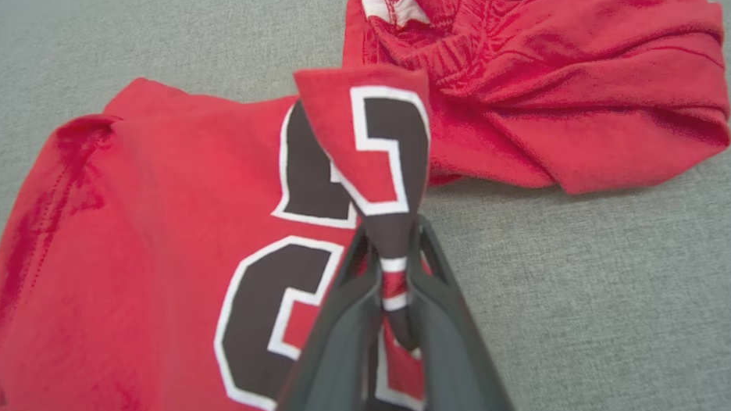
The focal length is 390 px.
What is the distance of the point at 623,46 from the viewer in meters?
0.148

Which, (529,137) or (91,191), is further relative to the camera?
(91,191)

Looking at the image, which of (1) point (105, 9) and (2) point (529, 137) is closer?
(2) point (529, 137)

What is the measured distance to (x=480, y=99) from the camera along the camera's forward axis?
15.3 centimetres

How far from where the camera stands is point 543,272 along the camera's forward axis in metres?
0.158

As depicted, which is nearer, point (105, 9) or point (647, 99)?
point (647, 99)

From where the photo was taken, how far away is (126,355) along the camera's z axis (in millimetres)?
151

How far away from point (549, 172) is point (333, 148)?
110 mm

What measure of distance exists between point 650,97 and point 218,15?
10.14 inches

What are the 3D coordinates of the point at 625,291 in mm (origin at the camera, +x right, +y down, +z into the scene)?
(104, 34, 149)

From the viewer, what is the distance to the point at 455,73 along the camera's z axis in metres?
0.152

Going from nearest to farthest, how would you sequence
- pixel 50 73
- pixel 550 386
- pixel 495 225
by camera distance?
1. pixel 550 386
2. pixel 495 225
3. pixel 50 73

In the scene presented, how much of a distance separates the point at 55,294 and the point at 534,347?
0.642 feet

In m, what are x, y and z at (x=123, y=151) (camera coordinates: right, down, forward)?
(-0.110, -0.025, 0.176)

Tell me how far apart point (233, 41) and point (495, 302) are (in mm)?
218

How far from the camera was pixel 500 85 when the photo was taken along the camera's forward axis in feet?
0.502

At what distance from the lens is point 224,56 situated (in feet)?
0.787

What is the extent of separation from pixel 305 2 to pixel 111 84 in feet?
0.447

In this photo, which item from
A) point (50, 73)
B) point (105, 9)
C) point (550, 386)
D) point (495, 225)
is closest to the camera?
point (550, 386)

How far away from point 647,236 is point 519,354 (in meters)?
0.073

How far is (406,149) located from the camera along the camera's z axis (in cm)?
8.3

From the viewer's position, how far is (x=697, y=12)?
15.1 cm

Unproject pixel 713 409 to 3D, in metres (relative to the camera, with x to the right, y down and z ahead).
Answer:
(0.123, 0.072, 0.129)
